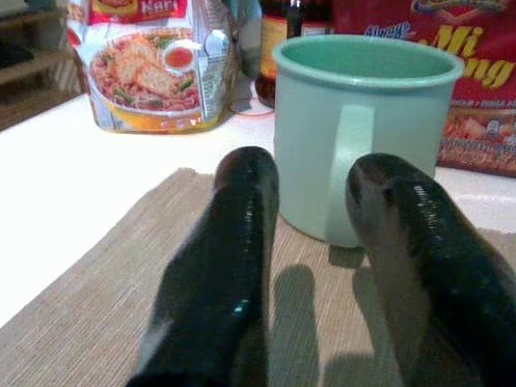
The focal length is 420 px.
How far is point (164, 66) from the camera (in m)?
0.273
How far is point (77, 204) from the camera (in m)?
0.214
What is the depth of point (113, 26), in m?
0.276
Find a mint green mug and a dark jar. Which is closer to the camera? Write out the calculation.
Mint green mug: pixel (358, 95), depth ≈ 15.7 cm
Dark jar: pixel (296, 8), depth ≈ 30.4 cm
Depths: 15.7 < 30.4
Answer: mint green mug
